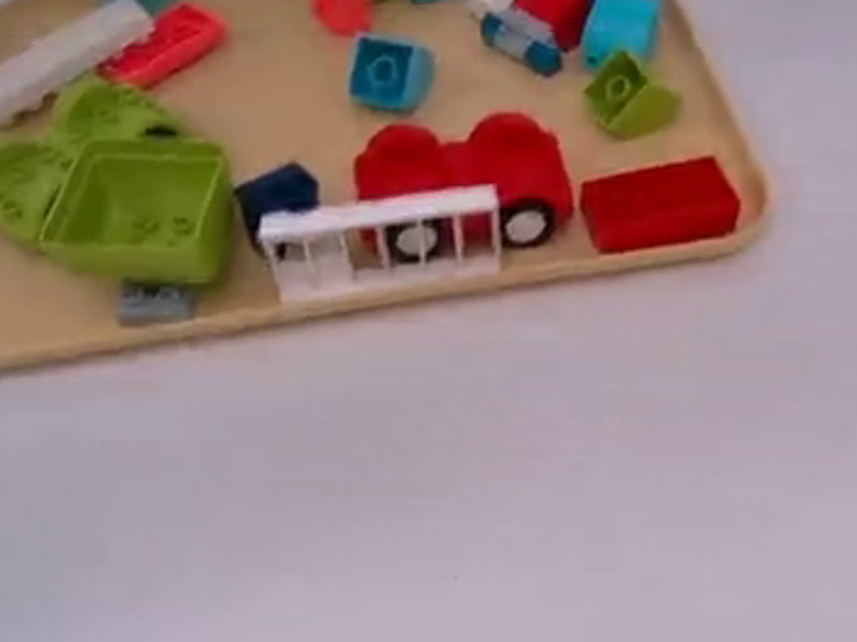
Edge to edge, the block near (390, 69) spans 1.5 inches.
